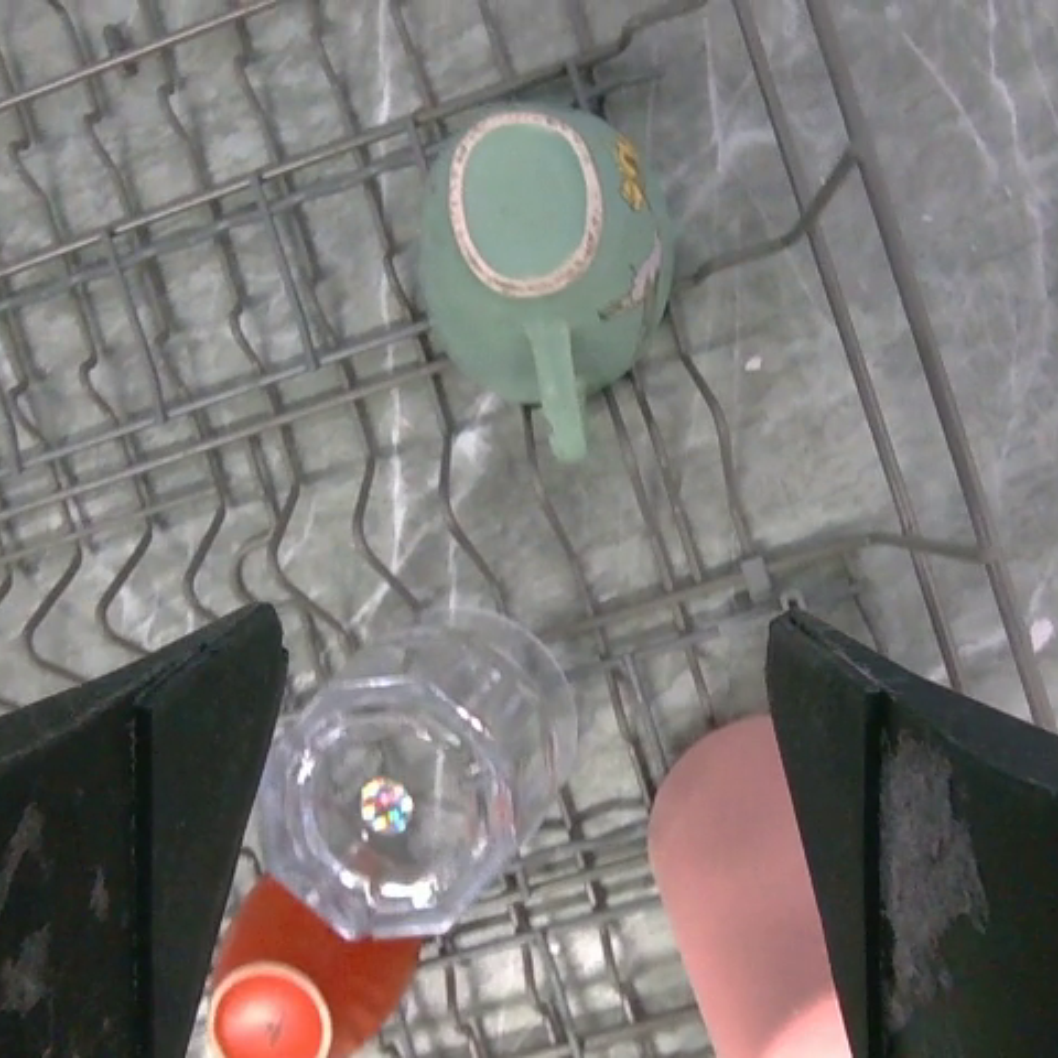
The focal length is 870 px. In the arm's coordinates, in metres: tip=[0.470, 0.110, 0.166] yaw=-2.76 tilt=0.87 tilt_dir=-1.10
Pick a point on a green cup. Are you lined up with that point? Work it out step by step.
Green cup: at (541, 221)
Where the gripper would land if lowered straight down: (596, 565)
Offset right in the picture ≈ -0.011 m
Offset up in the picture ≈ 0.097 m
Picture right, in the arm's axes = (cos(yaw), sin(yaw)) = (cos(-2.76), sin(-2.76)) = (-0.928, -0.372)
Picture up, in the arm's axes = (-sin(yaw), cos(yaw)) = (0.372, -0.928)
Move = offset right × picture right + offset up × picture up = -0.011 × (-0.928, -0.372) + 0.097 × (0.372, -0.928) = (0.046, -0.086) m
Goal = tip + move = (0.470, 0.110) + (0.046, -0.086) = (0.516, 0.024) m
Length of the move = √(0.046² + (-0.086)²) = 0.098 m
Lined up (within 0.02 m)? 0.098 ≥ 0.02, so no
